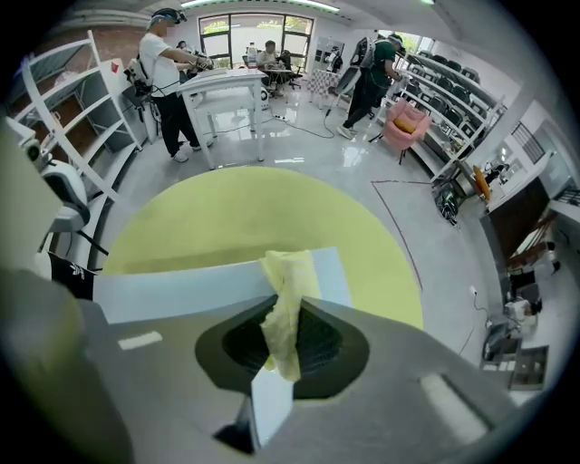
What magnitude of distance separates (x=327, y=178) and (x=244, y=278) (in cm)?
136.3

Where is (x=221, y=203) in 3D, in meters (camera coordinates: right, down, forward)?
(-0.109, -0.043, 0.214)

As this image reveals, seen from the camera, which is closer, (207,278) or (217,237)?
(207,278)

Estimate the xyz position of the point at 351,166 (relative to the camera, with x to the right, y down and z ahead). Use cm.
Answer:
(75.2, -73.2, 143.2)

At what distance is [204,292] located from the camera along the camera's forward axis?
10.7 centimetres

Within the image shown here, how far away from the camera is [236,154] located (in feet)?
4.36

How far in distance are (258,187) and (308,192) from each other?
89 millimetres

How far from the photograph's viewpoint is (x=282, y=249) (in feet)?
0.62

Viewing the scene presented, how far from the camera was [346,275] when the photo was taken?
0.18 metres

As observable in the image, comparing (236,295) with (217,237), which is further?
(217,237)

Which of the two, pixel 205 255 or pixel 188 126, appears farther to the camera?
pixel 188 126

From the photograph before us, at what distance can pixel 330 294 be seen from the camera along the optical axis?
11.7 cm

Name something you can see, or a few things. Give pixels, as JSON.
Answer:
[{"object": "yellow cloth", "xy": [289, 298]}, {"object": "desk", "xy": [227, 82]}]

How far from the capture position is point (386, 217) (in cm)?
116.0

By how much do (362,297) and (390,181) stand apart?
1.84 meters

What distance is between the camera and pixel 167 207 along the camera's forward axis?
0.20 m

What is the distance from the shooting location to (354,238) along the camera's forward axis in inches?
8.22

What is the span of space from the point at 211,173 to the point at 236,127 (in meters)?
1.97
